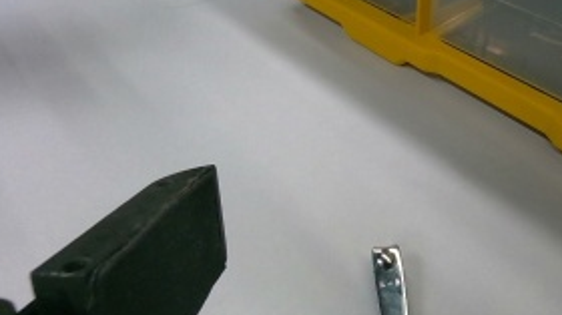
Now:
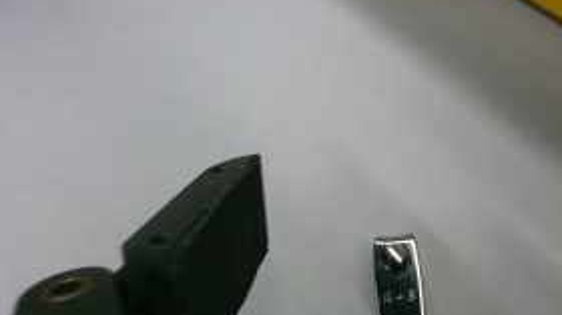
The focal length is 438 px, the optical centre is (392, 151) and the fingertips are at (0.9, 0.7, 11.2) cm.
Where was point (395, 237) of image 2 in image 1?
[386, 247]
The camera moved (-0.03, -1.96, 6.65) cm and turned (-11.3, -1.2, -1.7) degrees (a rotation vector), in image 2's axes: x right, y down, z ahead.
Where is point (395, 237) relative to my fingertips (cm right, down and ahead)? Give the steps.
Same point in image 1: (386, 247)
Lens distortion: small
With the camera's turn undone = (386, 247) rotated by (11.3, 1.2, 1.7) degrees = (394, 159)
Disparity in y = 159 − 237 = -78 px
Pixels from centre = 159 − 151 = 8 px
Depth = (focal length × move down − pixels from centre × move ahead) / disparity = (438 × (-1.96) − 8 × 6.65) / (-78) = (-858.48 − 53.2) / (-78) = -911.68 / (-78) = 11.7 cm
Right of the camera = (x − centre x) × depth / focal length = (395 − 392) × 11.7 / 438 = 0.1 cm
Down from the camera = (y − centre y) × depth / focal length = (237 − 151) × 11.7 / 438 = 2.3 cm
From the fingertips = (right, down, depth) − fingertips = (0.1, 2.3, 11.7) − (0.9, 0.7, 11.2) = (-0.8, 1.6, 0.5) cm
Would the fingertips close on that exact spot? maybe
